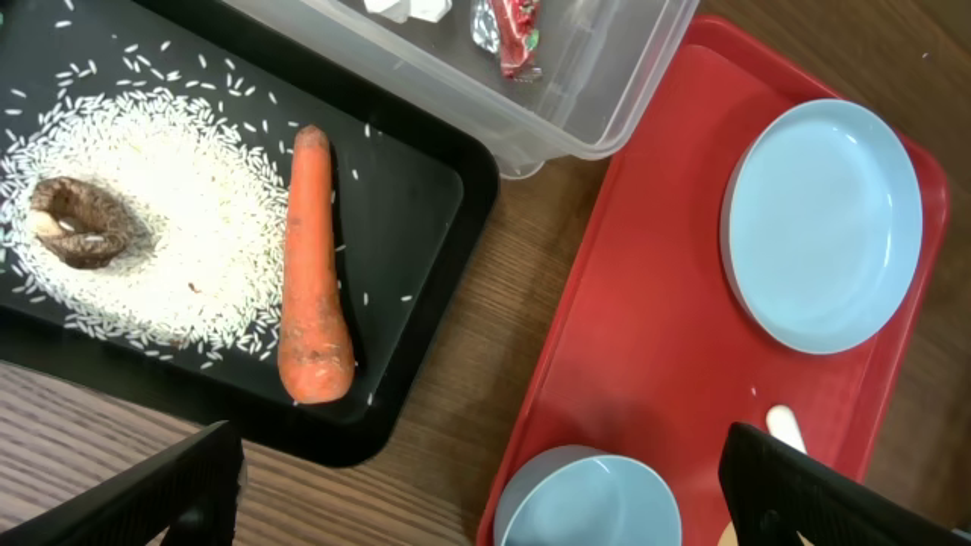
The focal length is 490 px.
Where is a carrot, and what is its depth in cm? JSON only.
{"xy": [314, 363], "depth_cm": 24.5}
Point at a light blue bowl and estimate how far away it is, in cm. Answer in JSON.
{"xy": [584, 498], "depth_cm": 33.0}
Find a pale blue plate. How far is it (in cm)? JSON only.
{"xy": [821, 213], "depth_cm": 37.7}
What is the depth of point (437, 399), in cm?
30.5
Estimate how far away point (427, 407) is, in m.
0.303
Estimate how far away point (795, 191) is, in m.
0.369
